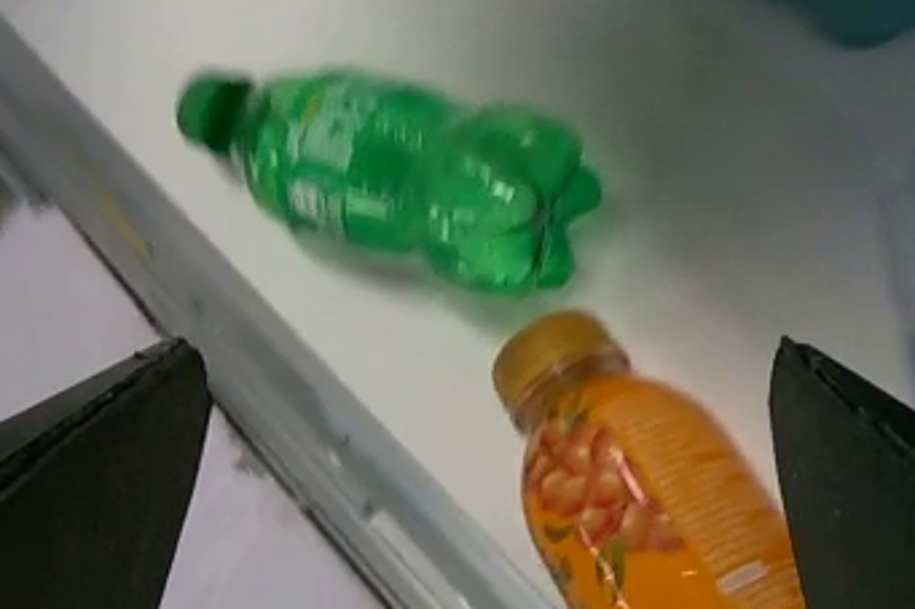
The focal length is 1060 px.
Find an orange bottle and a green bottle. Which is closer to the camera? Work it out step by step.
Orange bottle: pixel (658, 537), depth ≈ 26.0 cm
Green bottle: pixel (379, 164), depth ≈ 33.1 cm
Depths: 26.0 < 33.1
Answer: orange bottle
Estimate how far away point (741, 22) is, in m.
0.344
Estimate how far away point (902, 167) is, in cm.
31.7
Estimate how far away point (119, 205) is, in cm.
43.4
